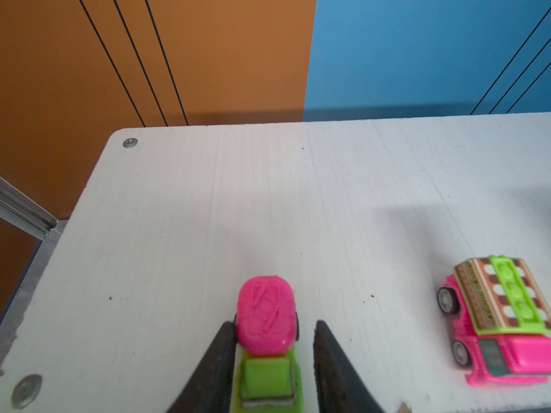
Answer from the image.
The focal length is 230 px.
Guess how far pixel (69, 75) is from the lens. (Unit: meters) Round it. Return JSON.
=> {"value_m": 0.32}
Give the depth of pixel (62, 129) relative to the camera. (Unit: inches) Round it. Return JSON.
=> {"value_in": 15}
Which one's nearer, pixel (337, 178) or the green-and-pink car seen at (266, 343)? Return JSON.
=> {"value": "green-and-pink car seen at (266, 343)"}
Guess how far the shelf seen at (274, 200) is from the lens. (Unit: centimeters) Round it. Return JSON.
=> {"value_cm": 17}
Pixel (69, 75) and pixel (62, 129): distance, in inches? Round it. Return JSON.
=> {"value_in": 4}
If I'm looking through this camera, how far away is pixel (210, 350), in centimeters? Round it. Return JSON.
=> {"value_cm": 8}
